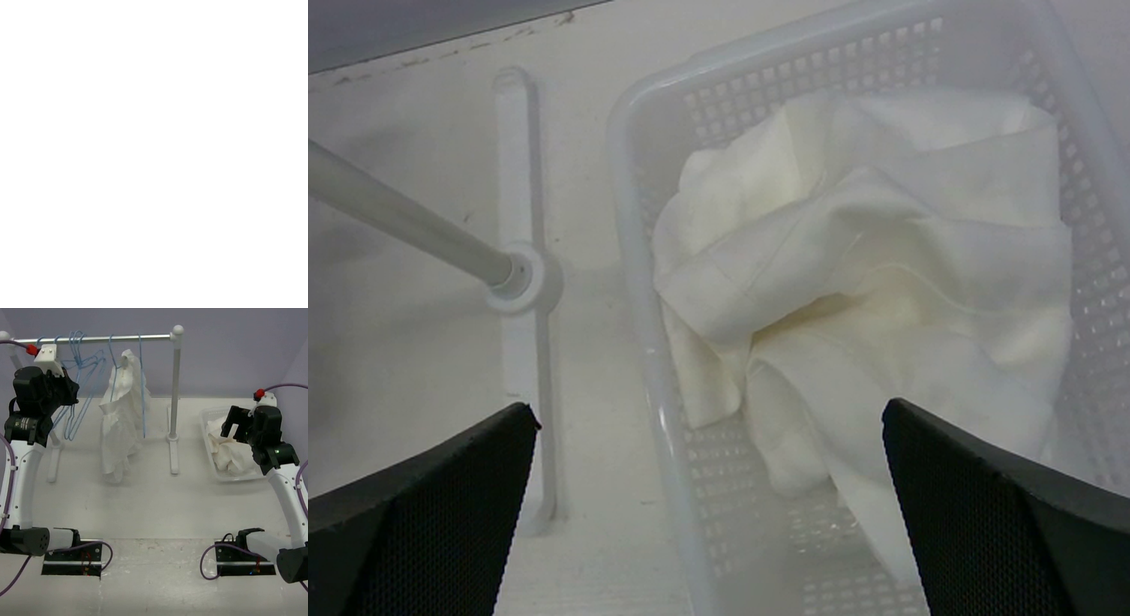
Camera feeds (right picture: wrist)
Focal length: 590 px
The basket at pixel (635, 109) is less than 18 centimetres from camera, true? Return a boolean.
false
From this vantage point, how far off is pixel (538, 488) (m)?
0.406 metres
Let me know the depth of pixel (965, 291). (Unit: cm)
27.1 centimetres
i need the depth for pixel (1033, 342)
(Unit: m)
0.283 metres
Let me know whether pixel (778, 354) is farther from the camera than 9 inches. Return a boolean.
true
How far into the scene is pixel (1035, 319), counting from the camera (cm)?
28.6 centimetres
